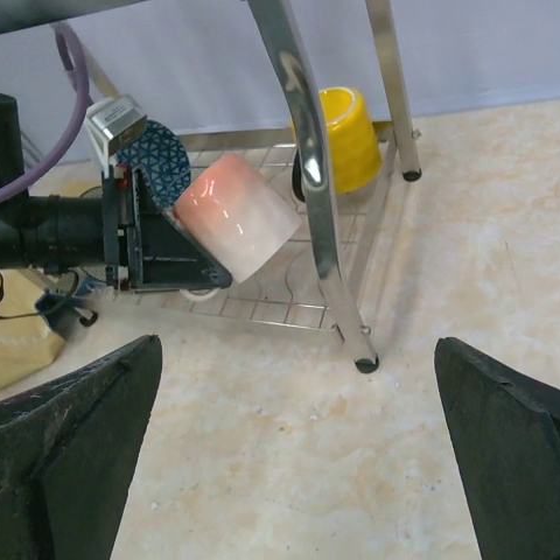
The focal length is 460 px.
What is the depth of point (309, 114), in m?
0.279
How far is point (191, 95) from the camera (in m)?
0.738
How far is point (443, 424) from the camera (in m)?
0.389
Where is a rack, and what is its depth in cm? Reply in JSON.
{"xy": [310, 153], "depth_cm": 29.3}
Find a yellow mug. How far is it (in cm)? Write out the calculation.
Pixel: (345, 134)
Endpoints: (343, 87), (361, 187)
Size in the image = sqrt((361 - 343)**2 + (187 - 87)**2) = 102 px
True size ~ 10.6 cm
Distance = focal length * true size / size in the image = 460 * 10.6 / 102 = 47.8 cm
